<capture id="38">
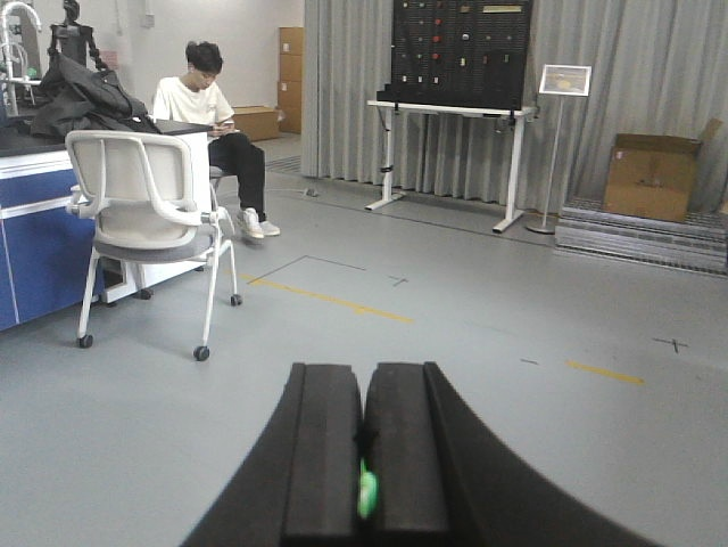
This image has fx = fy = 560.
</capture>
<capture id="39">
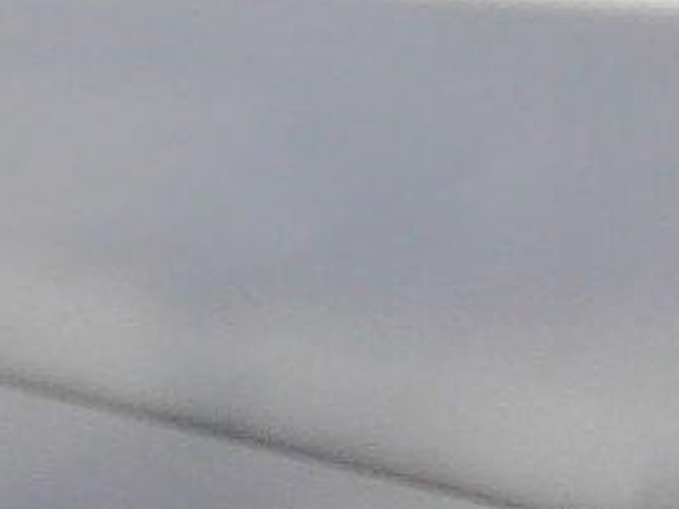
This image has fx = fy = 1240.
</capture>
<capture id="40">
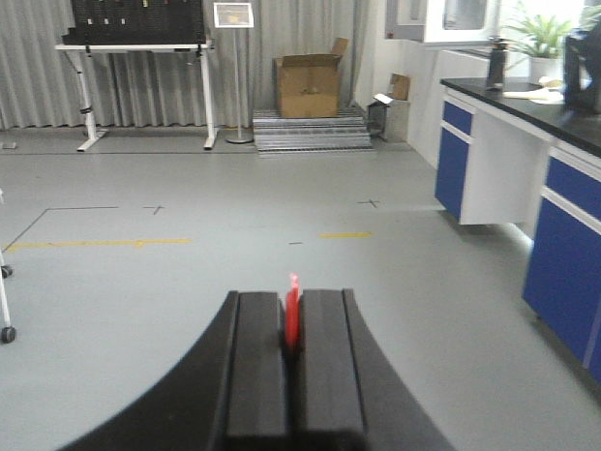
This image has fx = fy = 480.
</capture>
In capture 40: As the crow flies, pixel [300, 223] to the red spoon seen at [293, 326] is 251 cm.
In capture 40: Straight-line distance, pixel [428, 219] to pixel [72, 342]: 185 cm.
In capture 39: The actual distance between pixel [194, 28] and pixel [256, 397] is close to 16 cm.
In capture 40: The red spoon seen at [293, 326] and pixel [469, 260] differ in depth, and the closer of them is the red spoon seen at [293, 326].
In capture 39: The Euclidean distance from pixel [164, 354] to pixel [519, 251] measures 18 cm.
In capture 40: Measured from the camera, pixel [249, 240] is 241 cm away.
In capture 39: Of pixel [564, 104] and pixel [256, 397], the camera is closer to pixel [564, 104].
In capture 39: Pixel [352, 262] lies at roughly 51 cm from the camera.
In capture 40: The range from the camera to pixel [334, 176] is 329 cm.
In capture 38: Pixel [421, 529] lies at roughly 8 cm from the camera.
